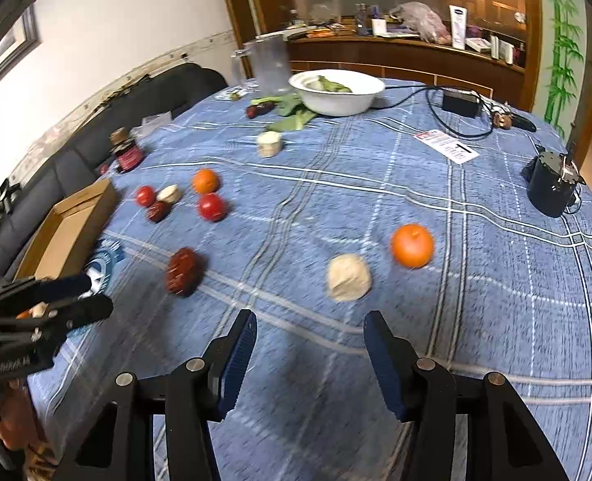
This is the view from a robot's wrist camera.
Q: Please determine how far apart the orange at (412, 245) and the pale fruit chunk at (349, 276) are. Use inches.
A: approximately 2.1 inches
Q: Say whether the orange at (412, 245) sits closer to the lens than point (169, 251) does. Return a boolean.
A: true
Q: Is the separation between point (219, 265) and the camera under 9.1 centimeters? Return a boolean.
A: false
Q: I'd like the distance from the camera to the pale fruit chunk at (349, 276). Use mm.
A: approximately 157 millimeters
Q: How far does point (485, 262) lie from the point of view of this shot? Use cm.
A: approximately 16.3 centimeters
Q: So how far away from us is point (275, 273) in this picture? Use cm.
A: approximately 19.8 centimeters
